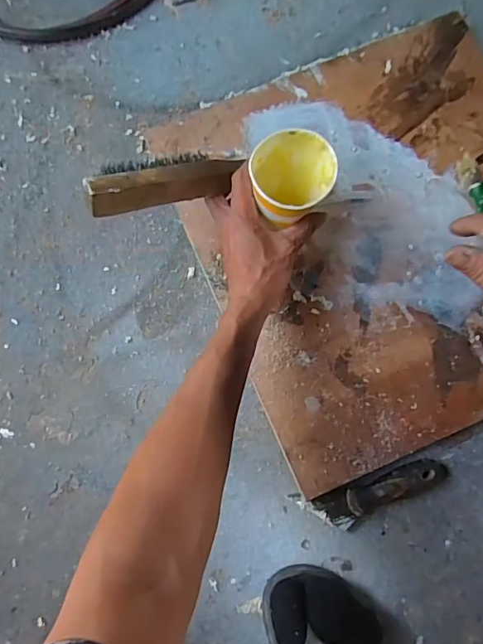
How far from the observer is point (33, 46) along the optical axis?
62.5cm

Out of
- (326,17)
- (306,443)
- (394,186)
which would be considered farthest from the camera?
(326,17)

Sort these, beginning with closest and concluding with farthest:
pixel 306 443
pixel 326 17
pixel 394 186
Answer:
pixel 306 443, pixel 394 186, pixel 326 17

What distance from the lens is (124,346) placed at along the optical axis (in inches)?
22.01

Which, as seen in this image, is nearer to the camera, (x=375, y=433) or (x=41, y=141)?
(x=375, y=433)

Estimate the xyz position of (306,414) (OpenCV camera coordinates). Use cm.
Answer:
(7.3, 10.3, 52.6)

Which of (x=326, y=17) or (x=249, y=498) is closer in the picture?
(x=249, y=498)

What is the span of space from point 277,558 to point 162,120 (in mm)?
544

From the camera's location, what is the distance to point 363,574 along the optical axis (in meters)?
0.520

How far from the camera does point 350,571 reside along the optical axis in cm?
51.9

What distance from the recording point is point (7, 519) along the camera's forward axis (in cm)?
52.8

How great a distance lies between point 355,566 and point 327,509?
0.227ft

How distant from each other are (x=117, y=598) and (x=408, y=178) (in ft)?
1.766

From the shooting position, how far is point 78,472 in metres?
0.535

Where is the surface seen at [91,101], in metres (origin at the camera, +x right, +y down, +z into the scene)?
(-0.193, -0.283, 0.613)

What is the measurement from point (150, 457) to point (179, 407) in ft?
0.146

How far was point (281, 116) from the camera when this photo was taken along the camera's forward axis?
1.955 feet

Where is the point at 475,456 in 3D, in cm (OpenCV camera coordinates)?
(27.0, 15.6, 54.4)

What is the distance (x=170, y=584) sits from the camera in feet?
0.864

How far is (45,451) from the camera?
1.772ft

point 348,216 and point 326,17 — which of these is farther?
point 326,17

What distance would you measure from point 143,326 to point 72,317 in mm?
87

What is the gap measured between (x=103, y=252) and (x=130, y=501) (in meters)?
0.368
